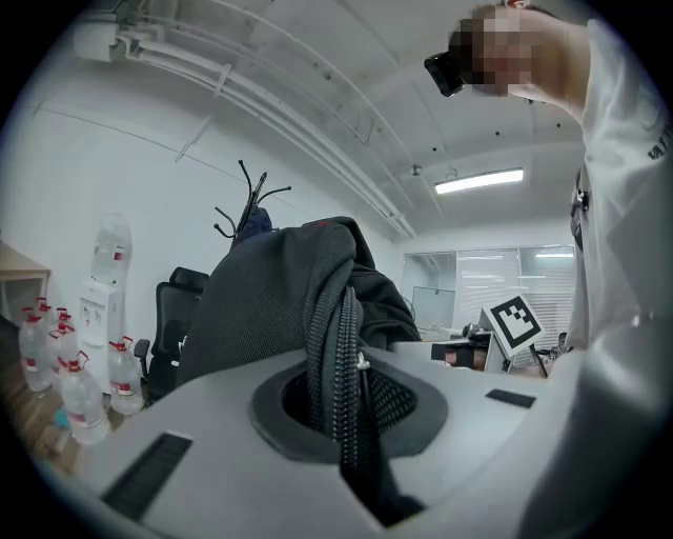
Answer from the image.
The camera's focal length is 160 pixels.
(1) What's the camera depth reading for the spot at <469, 196> in metres? Roughly is fine. Reply in plain English.
Solution: Roughly 2.5 metres from the viewpoint.
(2) Which is nearer to us in this shot, the spot at <453, 202> or the spot at <362, 171>? Reply in plain English.
Solution: The spot at <362, 171>.
(3) distance camera the spot at <364, 128>
In metres, please. Roughly is fine. Reply in plain English.
Solution: I'd say 2.0 metres.
(4) Which is further off, the spot at <451, 176> or the spot at <444, 322>? Reply in plain English.
Solution: The spot at <444, 322> is further.
(5) Report the depth value at the spot at <454, 219>. In metres, please. Roughly is fine. Reply in plain English.
Solution: Close to 2.8 metres.
(6) Measure the spot at <469, 196> to the spot at <454, 219>, straight line. In metres, please. Roughly is fine. Reply in plain English.
Solution: Around 0.6 metres.
